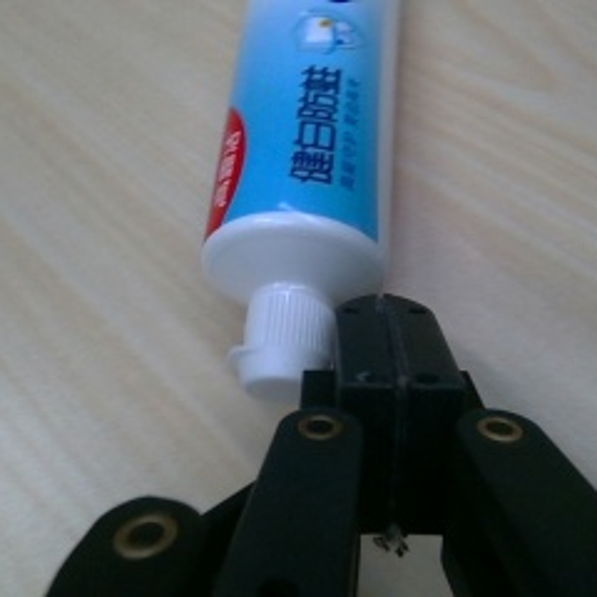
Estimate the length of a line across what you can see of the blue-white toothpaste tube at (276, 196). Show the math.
Physical size ≈ 3.9 cm
Endpoints: (213, 193), (389, 202)
Apparent size = √((389 − 213)² + (202 − 193)²) = 176 px
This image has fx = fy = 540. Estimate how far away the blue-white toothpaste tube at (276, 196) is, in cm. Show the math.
Distance = focal length × physical size / apparent size = 540 × 3.9 / 176 = 12.0 cm
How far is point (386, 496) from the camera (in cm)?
7.7
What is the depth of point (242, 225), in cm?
11.0
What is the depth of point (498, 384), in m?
0.119
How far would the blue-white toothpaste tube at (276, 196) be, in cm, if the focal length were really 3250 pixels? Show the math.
Distance = focal length × physical size / apparent size = 3250 × 3.9 / 176 = 72.0 cm
